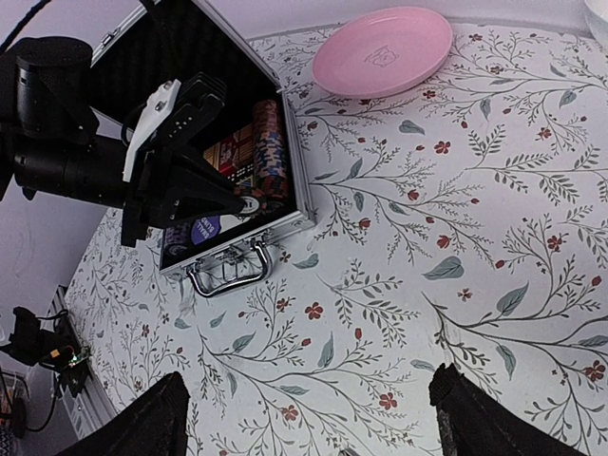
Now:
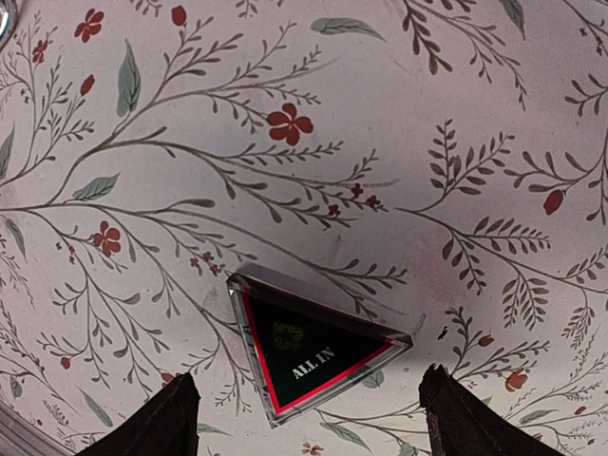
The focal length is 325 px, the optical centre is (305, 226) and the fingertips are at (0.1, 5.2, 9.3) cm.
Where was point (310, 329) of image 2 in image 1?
out of view
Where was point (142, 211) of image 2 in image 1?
[315, 410]
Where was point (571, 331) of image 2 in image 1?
out of view
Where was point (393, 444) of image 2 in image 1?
out of view
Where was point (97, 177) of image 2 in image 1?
[297, 385]
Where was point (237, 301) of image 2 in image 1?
out of view
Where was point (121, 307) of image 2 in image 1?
[281, 444]
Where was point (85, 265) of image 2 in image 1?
[271, 418]
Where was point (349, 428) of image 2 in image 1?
out of view
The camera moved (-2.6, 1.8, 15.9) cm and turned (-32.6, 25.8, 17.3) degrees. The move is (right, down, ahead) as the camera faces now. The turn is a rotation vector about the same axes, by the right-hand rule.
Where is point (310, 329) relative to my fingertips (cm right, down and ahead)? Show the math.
Same point in image 1: out of view, so can't triangulate
Estimated depth ≈ 11.1 cm
Right of the camera = (x − centre x) × depth / focal length = (310 − 305) × 11.1 / 325 = 0.2 cm
Down from the camera = (y − centre y) × depth / focal length = (329 − 226) × 11.1 / 325 = 3.5 cm
Offset = (right, down, depth) − fingertips = (0.2, 3.5, 11.1) − (0.1, 5.2, 9.3) = (0.1, -1.7, 1.8) cm
Between the fingers? no
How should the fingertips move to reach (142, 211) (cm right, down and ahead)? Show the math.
Same point in image 1: (315, 410)
Lens distortion: too large to triangulate
Estimated depth ≈ 11.4 cm
Right of the camera ≈ -6.3 cm
Down from the camera ≈ -0.6 cm
Offset = (right, down, depth) − fingertips = (-6.3, -0.6, 11.4) − (0.1, 5.2, 9.3) = (-6.4, -5.8, 2.1) cm
Between the fingers? no
